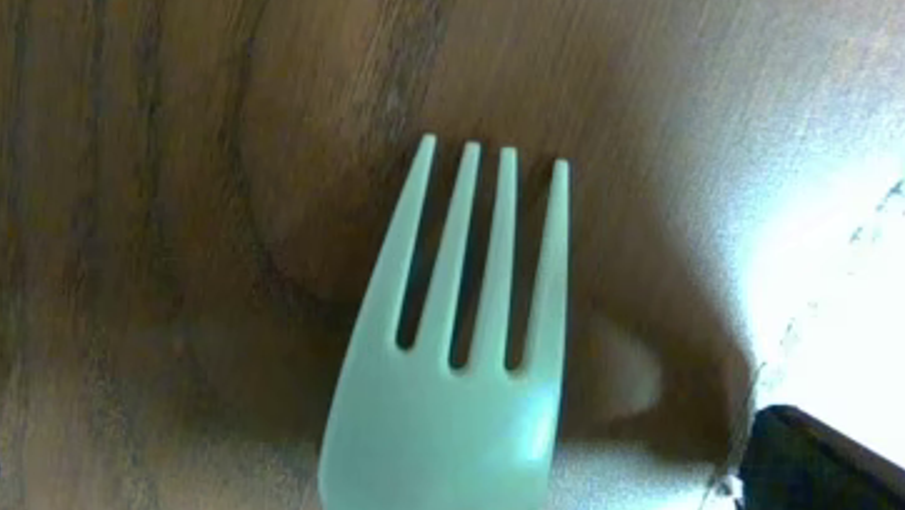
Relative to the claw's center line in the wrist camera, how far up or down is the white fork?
up 0.3 in
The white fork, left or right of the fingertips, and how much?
right 0.4 in
